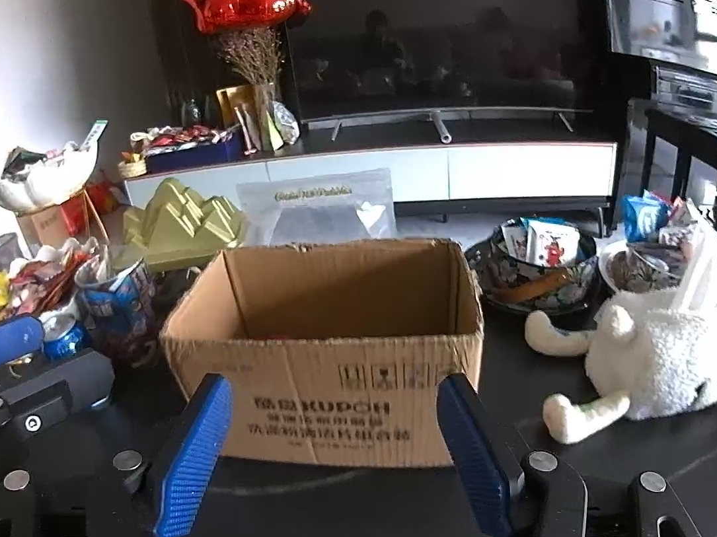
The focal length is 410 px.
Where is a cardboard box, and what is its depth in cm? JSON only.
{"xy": [334, 344], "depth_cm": 25.5}
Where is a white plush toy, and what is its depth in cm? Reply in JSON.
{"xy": [660, 356], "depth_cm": 27.1}
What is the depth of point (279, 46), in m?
1.424
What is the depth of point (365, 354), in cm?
25.5
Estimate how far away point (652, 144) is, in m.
1.457
